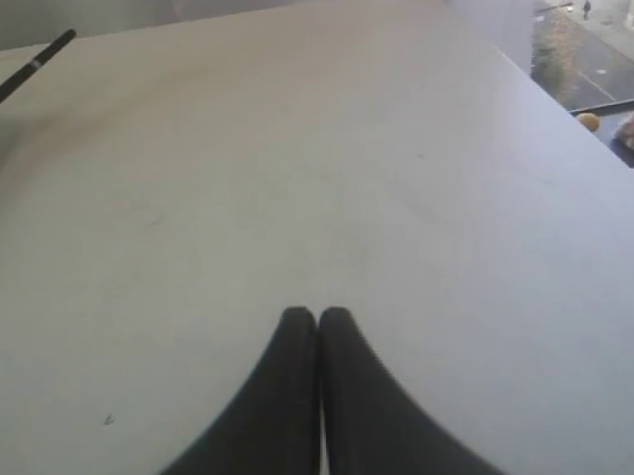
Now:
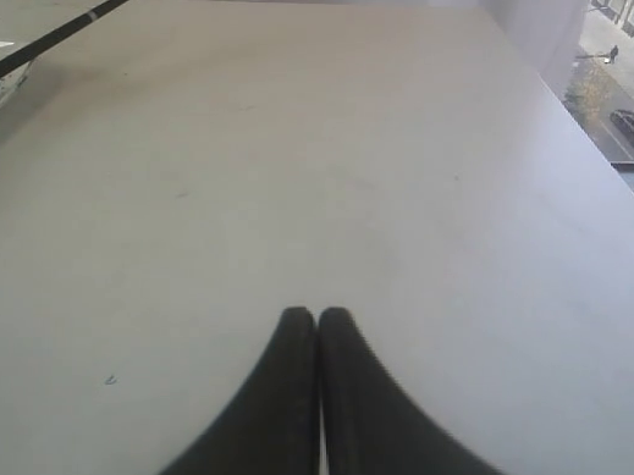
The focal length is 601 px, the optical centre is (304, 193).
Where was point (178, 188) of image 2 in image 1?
[144, 218]
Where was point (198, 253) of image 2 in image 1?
[170, 278]
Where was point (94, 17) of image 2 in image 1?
[38, 65]
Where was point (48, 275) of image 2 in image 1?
[26, 328]
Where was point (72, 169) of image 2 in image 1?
[38, 219]
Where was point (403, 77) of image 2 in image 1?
[352, 67]
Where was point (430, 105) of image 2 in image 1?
[381, 89]
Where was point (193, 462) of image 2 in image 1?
on the gripper
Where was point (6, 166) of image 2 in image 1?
out of view
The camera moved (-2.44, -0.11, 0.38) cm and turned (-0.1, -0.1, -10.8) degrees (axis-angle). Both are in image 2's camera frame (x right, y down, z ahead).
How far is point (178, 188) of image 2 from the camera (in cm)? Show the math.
In image 1: (144, 218)
Lens distortion: small
Corrected for the turn = (144, 218) rotated by (0.1, 0.1, 10.8) degrees = (143, 187)
Parallax in x = 143 − 178 = -35 px
Pixels from centre = 143 − 304 = -161 px
Depth = (focal length × move right − pixels from centre × move ahead) ÷ parallax = (601 × (-2.44) − (-161) × 0.38) ÷ (-35) = (-1466.44 − (-61.18)) ÷ (-35) = -1405.26 ÷ (-35) = 40.2 cm
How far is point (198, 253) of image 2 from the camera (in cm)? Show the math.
In image 1: (170, 278)
Lens distortion: small
Corrected for the turn = (170, 278) rotated by (0.1, 0.1, 10.8) degrees = (158, 250)
Parallax in x = 158 − 198 = -40 px
Pixels from centre = 158 − 304 = -146 px
Depth = (focal length × move right − pixels from centre × move ahead) ÷ parallax = (601 × (-2.44) − (-146) × 0.38) ÷ (-40) = (-1466.44 − (-55.48)) ÷ (-40) = -1410.96 ÷ (-40) = 35.3 cm
